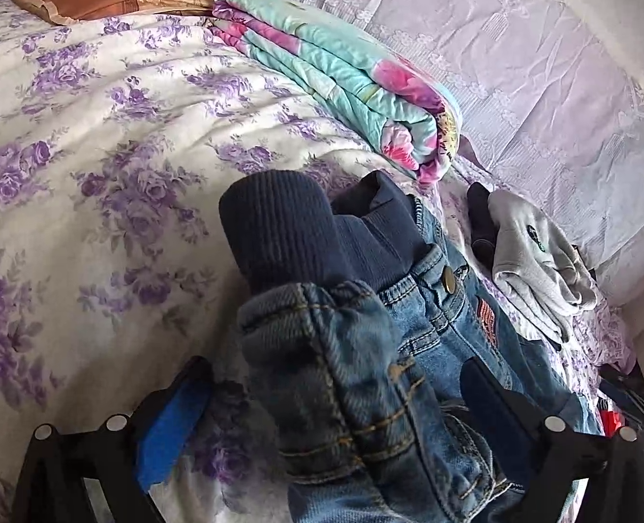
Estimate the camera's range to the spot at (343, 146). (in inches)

11.7 in

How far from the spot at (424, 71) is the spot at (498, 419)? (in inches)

29.4 in

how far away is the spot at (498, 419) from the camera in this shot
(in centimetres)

7.2 cm

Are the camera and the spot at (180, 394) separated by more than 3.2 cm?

yes

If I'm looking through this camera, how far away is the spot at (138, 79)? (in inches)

6.8 in

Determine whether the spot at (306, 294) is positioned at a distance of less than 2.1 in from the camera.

no

